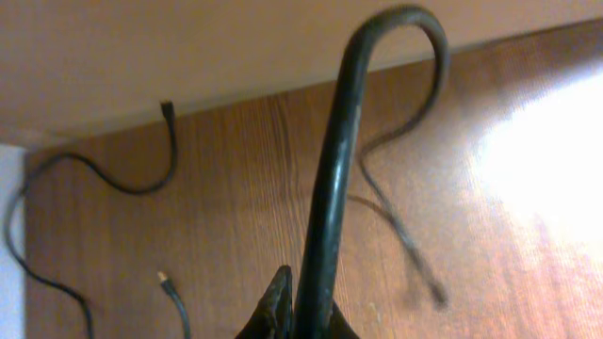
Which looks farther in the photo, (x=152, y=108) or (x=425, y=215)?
(x=152, y=108)

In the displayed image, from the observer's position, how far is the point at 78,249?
1.382ft

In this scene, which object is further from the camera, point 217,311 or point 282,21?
point 217,311

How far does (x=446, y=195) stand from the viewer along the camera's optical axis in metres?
0.333

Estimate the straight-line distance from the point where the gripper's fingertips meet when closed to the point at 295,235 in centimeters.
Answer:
27.0

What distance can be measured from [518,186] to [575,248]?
76mm

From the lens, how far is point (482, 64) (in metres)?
0.343

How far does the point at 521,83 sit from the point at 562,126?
0.061m

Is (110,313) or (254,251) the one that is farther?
(110,313)

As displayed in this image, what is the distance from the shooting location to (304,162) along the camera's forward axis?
370 millimetres

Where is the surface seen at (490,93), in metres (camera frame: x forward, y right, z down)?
(0.338, 0.213, -0.084)

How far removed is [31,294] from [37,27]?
0.380 metres

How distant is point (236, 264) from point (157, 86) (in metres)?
0.233

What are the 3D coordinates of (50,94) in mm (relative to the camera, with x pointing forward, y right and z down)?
(348, -286, -85)

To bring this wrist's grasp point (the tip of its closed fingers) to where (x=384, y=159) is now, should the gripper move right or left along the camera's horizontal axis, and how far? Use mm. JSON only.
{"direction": "right", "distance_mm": 99}

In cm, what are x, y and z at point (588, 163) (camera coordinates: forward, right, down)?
(31.0, 29.6, -0.6)

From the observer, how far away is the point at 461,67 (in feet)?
1.141

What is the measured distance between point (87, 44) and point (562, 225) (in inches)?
19.35

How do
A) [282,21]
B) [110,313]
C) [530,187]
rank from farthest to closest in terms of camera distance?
1. [110,313]
2. [530,187]
3. [282,21]

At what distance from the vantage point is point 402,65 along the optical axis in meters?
0.362

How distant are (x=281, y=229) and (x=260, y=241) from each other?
0.098ft

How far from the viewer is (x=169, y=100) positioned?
399 millimetres

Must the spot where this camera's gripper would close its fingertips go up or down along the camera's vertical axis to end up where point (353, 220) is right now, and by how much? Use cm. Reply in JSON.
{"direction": "down", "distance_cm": 2.5}

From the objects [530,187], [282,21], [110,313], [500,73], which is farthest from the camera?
[110,313]

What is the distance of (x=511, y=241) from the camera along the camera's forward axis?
0.315m

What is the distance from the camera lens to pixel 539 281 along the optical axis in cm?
30.5

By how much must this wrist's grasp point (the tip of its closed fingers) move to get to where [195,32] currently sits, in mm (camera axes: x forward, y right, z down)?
(185, -95, -160)
